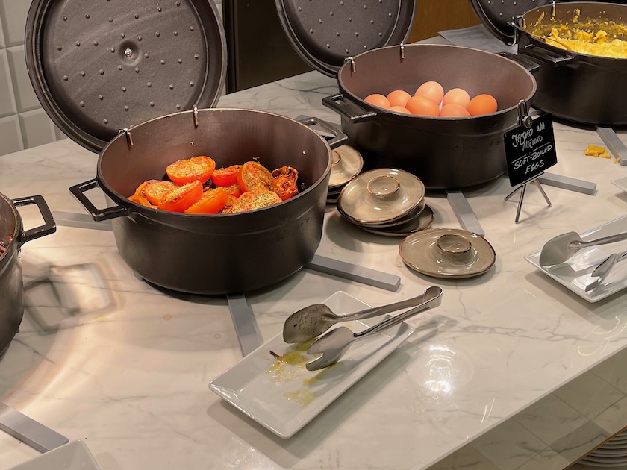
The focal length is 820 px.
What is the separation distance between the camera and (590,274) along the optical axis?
1316mm

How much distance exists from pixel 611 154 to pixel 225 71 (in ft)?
2.61

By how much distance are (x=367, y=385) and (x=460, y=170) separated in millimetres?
515

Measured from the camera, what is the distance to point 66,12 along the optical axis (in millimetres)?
1456

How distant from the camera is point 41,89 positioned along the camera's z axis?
56.1 inches

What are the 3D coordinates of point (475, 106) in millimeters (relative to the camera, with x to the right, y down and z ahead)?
(304, -243, 1562)

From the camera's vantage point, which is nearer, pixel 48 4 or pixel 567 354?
pixel 567 354

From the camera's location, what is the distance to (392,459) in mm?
1009

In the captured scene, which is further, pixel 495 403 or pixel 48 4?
pixel 48 4

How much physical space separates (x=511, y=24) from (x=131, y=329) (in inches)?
47.2

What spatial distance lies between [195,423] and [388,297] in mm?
371

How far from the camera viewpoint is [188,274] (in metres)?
1.18

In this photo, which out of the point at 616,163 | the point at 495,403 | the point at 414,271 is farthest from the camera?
the point at 616,163

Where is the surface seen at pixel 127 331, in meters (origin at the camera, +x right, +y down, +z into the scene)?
(-0.27, 0.14, 1.18)

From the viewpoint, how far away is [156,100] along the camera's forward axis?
1567 mm

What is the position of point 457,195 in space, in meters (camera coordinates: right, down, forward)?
(0.26, -0.07, 1.50)

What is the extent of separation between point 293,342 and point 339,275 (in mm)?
203

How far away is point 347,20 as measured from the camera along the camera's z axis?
1.84 metres

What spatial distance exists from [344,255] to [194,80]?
0.52 metres

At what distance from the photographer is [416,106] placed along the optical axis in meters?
1.54

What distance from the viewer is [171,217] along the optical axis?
111cm

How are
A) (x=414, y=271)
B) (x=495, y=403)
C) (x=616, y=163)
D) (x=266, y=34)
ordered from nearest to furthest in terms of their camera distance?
(x=495, y=403)
(x=414, y=271)
(x=616, y=163)
(x=266, y=34)
